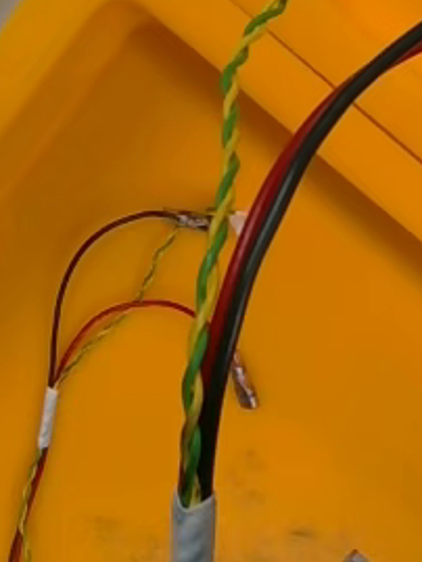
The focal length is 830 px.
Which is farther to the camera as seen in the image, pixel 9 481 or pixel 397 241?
pixel 9 481

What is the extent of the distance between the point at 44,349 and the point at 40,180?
0.062m

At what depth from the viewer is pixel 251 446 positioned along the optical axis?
0.999 ft

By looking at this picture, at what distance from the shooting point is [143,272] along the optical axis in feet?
0.944

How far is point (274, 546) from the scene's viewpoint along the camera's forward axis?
316 mm

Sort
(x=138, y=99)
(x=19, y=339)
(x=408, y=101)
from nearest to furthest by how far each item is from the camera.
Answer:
(x=408, y=101)
(x=138, y=99)
(x=19, y=339)

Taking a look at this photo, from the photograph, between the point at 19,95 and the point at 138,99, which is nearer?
the point at 19,95

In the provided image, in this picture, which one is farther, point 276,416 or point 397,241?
point 276,416

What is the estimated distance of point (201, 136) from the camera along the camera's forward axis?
0.897ft

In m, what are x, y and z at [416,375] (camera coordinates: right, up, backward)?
(0.072, -0.032, -0.294)

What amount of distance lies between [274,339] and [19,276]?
0.303ft

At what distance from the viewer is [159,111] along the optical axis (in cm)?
27.2

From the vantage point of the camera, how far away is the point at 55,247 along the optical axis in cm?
28.7

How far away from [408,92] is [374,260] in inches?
3.43

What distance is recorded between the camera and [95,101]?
10.71 inches

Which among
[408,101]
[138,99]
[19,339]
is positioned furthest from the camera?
[19,339]

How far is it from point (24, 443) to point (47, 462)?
0.011 metres

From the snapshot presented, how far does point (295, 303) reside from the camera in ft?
0.945

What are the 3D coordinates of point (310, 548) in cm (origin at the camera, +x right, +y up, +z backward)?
(3.7, -9.9, -31.6)

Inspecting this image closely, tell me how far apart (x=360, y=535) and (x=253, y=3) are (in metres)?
0.203

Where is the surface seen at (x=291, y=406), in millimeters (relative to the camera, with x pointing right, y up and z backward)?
(29, -44, -299)

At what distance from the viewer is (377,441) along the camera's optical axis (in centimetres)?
30.2

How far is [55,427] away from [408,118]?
0.572 feet
